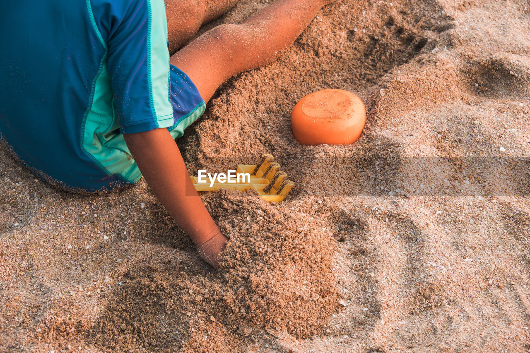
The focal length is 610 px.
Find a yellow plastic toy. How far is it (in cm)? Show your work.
Pixel: (252, 179)
Endpoints: (193, 181), (293, 183)
Apparent size = sqrt((293 - 193)**2 + (183 - 181)**2) = 100 px
Physical size ~ 15.0 cm
Distance from the camera = focal length * physical size / apparent size = 610 * 15.0 / 100 = 91.5 cm
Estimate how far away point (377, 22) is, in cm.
115.1
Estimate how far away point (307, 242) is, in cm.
79.0
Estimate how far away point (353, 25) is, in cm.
114.7
